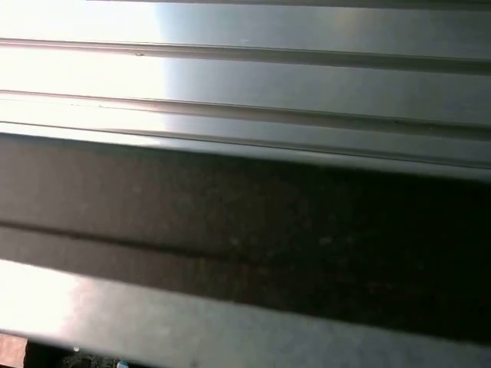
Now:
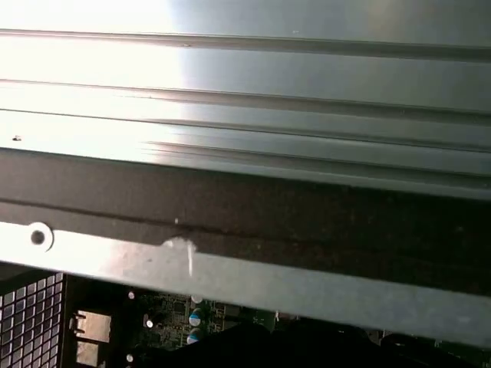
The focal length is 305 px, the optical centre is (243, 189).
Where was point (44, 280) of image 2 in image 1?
out of view
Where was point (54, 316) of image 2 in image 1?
out of view
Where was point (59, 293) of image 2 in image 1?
out of view
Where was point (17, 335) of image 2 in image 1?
out of view
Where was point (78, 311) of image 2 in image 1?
out of view
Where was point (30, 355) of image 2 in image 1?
out of view
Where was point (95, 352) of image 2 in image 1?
out of view
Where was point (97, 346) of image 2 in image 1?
out of view
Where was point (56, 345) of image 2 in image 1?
out of view
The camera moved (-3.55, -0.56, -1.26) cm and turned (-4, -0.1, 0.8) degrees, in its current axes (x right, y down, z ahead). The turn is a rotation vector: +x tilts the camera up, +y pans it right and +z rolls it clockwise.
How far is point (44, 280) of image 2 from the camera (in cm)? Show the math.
Same point in image 1: out of view, so can't triangulate
Depth ≈ 15.9 cm
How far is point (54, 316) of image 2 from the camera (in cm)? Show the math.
Same point in image 1: out of view, so can't triangulate
Depth ≈ 16.8 cm
